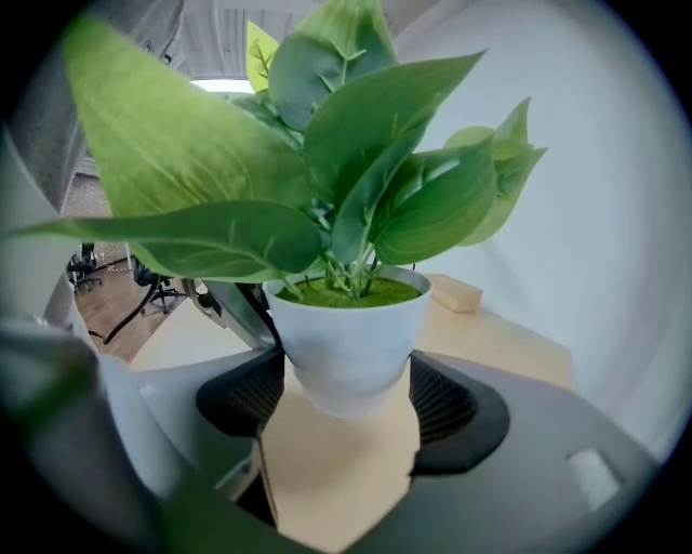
Tell me the distance from the viewpoint to the surface at <493, 295>.
0.469 m
Is the surface at <337, 374> more distant from the camera than 0.03 m? (yes/no)
Yes
Of the two, the surface at <492, 253> and the surface at <346, 370>, which is closest to the camera?
The surface at <346, 370>
Report the depth value at the surface at <442, 298>.
0.521 m
When you look at this picture and think about how far things are from the camera, which would you say is nearer, the surface at <436, 317> or the surface at <462, 355>?
The surface at <462, 355>
